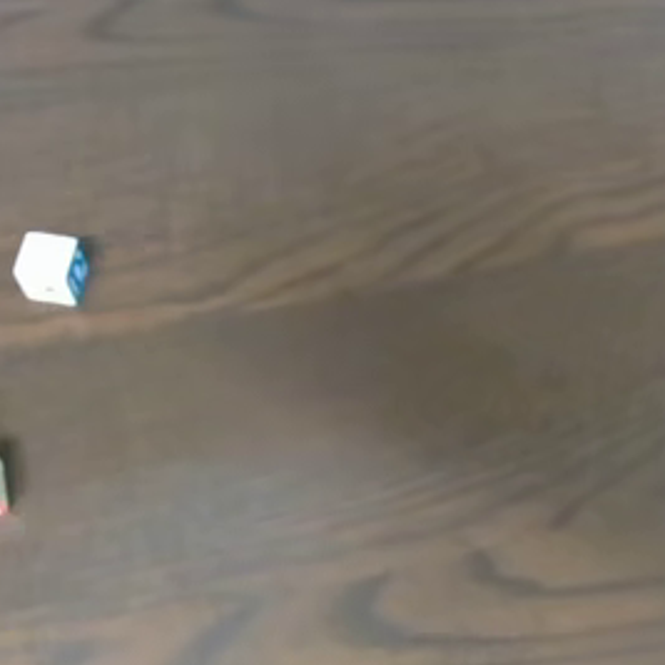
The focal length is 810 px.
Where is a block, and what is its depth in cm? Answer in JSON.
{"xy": [53, 265], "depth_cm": 47.2}
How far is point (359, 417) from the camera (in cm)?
48.1
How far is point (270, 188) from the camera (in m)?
0.541
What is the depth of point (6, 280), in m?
0.499
